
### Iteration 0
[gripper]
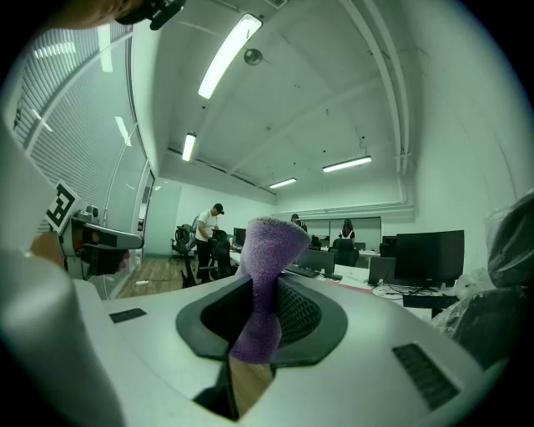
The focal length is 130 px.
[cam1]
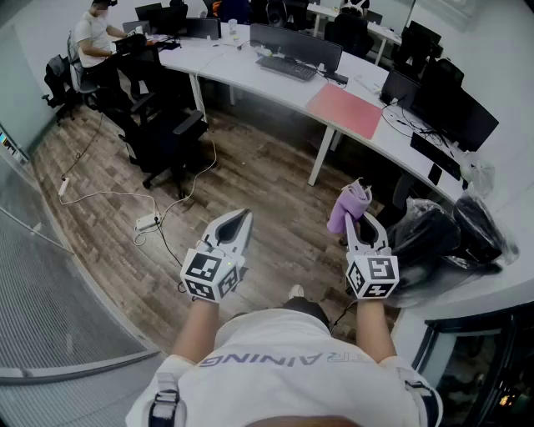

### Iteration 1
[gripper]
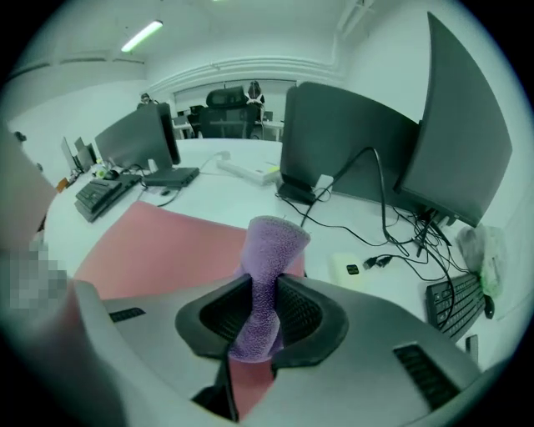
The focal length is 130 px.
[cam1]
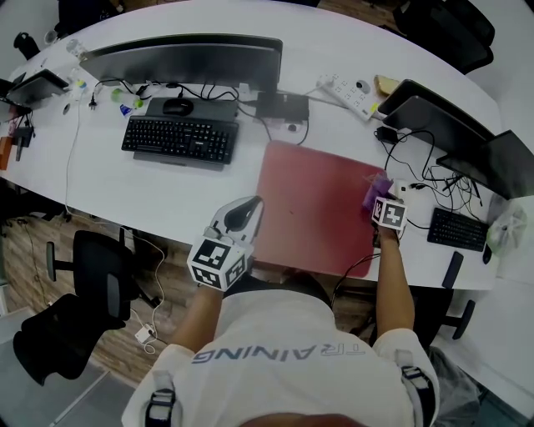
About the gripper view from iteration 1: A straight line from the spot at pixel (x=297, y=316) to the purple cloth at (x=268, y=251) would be 5 cm long.
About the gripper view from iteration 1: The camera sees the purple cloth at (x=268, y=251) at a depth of 10 cm.
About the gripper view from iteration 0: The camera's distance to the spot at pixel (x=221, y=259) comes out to 188 cm.
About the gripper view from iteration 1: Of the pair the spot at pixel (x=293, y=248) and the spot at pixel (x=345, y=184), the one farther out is the spot at pixel (x=345, y=184).
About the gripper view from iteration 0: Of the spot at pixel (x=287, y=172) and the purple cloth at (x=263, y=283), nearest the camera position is the purple cloth at (x=263, y=283).
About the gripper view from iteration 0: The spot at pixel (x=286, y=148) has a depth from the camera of 325 cm.
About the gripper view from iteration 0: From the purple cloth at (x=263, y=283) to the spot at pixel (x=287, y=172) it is 466 cm.
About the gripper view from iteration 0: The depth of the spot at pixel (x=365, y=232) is 342 cm.
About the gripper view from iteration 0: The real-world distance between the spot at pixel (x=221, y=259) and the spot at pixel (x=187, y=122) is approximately 337 cm.
